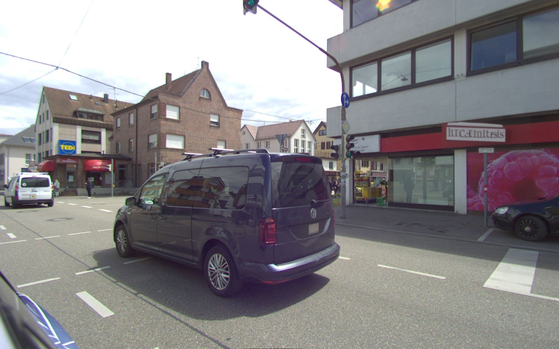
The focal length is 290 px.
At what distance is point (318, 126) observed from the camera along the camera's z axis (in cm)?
5811

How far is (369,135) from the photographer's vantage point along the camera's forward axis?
13.7m

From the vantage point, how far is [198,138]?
105ft

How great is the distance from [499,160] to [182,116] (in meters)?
27.3

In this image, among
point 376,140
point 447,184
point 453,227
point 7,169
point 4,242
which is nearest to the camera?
point 4,242

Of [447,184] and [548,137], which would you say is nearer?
[548,137]

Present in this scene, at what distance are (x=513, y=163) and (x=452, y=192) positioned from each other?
7.62 feet

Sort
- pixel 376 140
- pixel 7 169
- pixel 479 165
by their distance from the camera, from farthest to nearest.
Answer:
pixel 7 169 > pixel 376 140 > pixel 479 165

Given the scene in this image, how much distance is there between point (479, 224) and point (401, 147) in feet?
14.8

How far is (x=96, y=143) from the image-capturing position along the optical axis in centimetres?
4613

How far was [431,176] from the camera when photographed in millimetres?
12575

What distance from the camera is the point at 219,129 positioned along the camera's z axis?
112 ft

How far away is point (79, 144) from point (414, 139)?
4622cm

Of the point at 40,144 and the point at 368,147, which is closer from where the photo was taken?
the point at 368,147

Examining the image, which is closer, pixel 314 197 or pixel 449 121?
pixel 314 197

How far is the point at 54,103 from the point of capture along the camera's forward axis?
4321cm

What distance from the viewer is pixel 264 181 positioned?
528 centimetres

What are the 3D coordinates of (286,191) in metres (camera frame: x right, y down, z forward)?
(0.14, 0.21, 3.39)

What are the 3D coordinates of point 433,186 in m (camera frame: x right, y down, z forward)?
(6.80, 0.55, 12.48)

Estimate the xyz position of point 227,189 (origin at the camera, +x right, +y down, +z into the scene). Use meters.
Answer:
(-0.61, 0.20, 3.71)

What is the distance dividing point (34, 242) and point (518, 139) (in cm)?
1468

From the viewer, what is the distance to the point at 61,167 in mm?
29630

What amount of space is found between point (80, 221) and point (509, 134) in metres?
15.7
